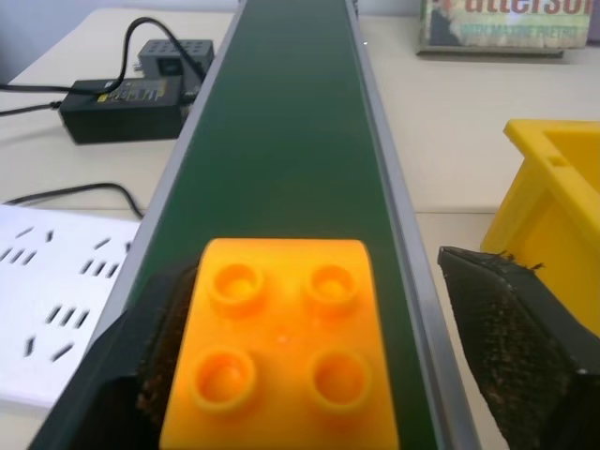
| the spot at pixel (435, 378) → the conveyor @ (282, 141) length | 11.4 cm. |
| range the block @ (282, 348) to the spot at pixel (303, 117) | 13.7 cm. |
| sensor-to-conveyor @ (282, 141) distance | 16.5 cm. |
